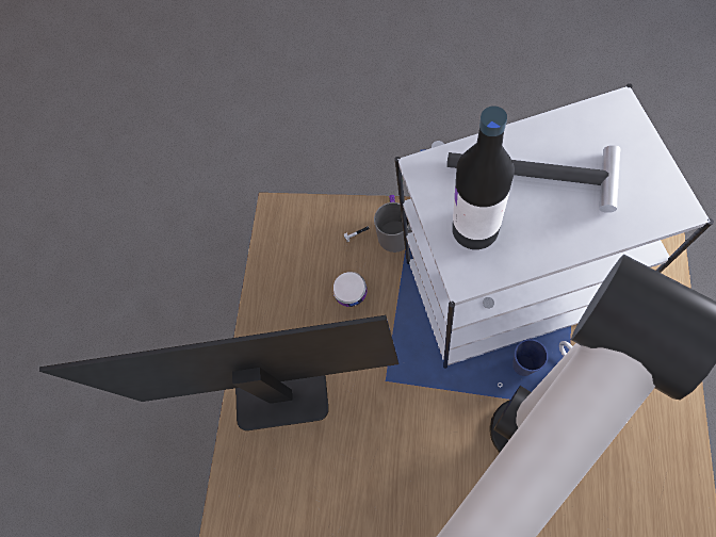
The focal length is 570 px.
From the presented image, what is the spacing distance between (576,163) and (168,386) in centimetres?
88.9

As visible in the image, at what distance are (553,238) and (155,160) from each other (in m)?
2.110

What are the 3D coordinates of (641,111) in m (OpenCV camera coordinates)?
(0.488, -0.270, 0.964)

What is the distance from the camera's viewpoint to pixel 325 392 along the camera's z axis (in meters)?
1.341

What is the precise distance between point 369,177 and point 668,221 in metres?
1.606

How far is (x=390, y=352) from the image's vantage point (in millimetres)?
1122

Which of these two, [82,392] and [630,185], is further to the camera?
[82,392]

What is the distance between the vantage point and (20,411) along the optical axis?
87.22 inches

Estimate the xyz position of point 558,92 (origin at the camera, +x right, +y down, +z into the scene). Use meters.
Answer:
(0.870, -0.763, 2.437)

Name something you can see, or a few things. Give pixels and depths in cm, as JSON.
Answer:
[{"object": "cup", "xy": [530, 357], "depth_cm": 131.0}, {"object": "bottle", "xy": [483, 183], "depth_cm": 72.7}, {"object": "hammer", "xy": [573, 174], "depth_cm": 91.1}, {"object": "monitor", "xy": [247, 370], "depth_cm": 110.4}]

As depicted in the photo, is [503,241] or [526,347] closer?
[503,241]

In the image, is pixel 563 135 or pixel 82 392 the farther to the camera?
pixel 82 392

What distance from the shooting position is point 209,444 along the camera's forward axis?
6.824 feet

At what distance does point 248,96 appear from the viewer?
2631 mm

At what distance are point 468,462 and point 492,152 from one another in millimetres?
811

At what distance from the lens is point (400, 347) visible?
1367 millimetres

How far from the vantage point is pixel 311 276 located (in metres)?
1.463

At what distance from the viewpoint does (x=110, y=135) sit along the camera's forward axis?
2645 mm
